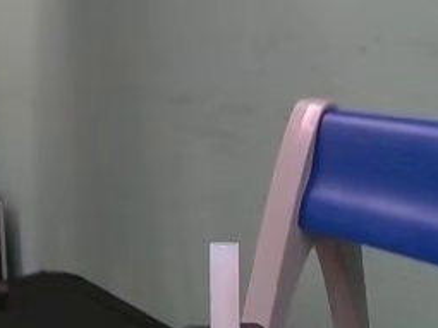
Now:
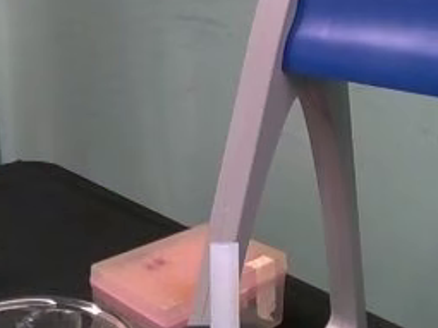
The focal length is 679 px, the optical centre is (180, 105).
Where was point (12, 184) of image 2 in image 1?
[39, 300]
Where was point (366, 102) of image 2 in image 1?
hidden
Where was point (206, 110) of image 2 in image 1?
[226, 220]
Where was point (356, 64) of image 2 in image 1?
[367, 228]
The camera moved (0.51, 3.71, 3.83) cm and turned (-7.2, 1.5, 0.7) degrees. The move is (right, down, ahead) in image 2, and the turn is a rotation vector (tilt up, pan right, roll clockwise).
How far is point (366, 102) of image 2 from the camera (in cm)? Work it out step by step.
In image 1: hidden, so can't triangulate
Depth by eye ≈ 79.6 cm
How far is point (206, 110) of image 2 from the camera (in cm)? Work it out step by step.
In image 1: (226, 220)
Lens distortion: small
With the camera's turn undone = (226, 220) rotated by (7.2, -1.5, -0.7) degrees = (209, 133)
Disparity in y = 133 - 110 = 23 px
Pixels from centre = 133 - 105 = 28 px
Depth = (focal length × move down - pixels from centre × move ahead) / disparity = (679 × 3.71 - 28 × 3.83) / 23 = (2519.09 - 107.24) / 23 = 2411.85 / 23 = 104.9 cm
